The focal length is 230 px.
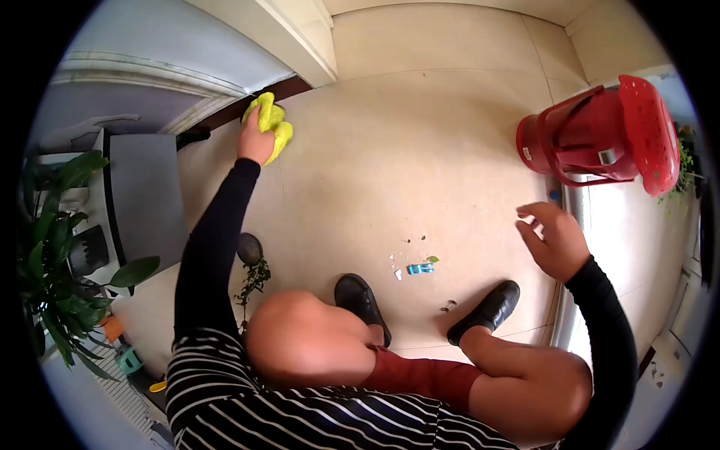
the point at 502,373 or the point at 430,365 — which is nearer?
the point at 502,373

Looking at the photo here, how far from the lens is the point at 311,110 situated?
1.723 ft

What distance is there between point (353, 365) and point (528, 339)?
726 millimetres

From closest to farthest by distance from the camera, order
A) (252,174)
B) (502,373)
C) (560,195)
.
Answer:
1. (502,373)
2. (252,174)
3. (560,195)

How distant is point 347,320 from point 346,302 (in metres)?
0.285

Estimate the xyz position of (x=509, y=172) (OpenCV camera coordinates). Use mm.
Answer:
(371, -159, 491)

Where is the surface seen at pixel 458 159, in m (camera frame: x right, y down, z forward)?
(0.228, -0.181, 0.508)

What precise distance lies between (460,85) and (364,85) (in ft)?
0.795

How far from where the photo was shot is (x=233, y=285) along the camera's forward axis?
1.925 feet

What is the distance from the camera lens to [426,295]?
604 mm

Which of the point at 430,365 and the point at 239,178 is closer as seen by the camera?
the point at 239,178

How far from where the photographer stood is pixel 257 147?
0.386m

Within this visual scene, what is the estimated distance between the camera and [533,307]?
0.589 meters

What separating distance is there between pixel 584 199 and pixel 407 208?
508mm

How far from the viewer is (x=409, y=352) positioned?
0.664m

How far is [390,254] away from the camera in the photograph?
595 millimetres

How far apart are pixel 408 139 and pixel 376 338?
1.631 feet

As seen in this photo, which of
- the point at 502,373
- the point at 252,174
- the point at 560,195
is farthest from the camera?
the point at 560,195

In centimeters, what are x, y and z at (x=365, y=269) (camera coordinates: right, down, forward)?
(0.2, 9.6, 61.6)

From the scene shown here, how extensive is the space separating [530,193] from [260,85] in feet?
2.392

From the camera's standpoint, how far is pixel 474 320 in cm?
56.4

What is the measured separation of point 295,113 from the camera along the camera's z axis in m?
0.531
